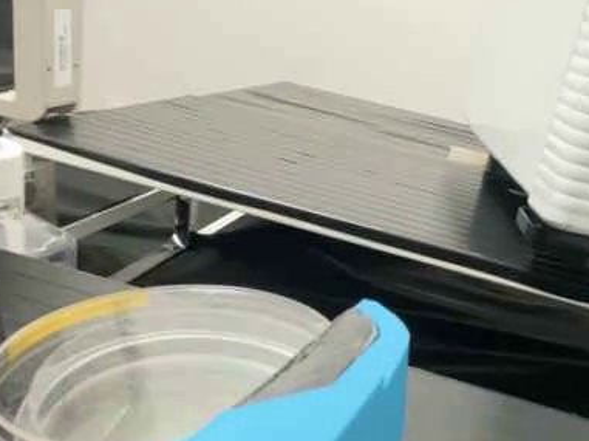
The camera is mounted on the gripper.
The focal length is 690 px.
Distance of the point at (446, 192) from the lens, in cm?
about 55.6 centimeters
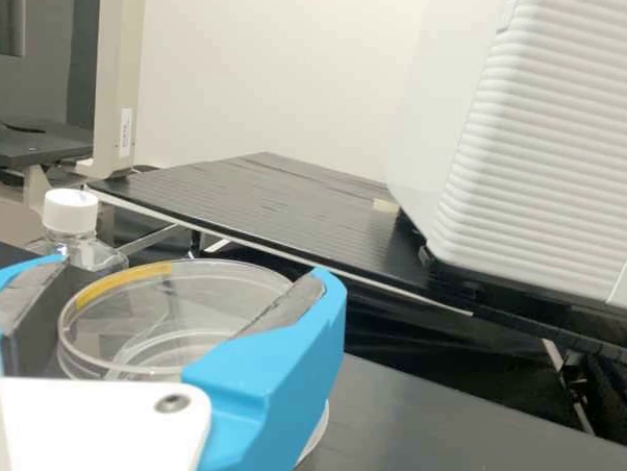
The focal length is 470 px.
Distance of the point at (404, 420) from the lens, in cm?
about 23.9 centimeters
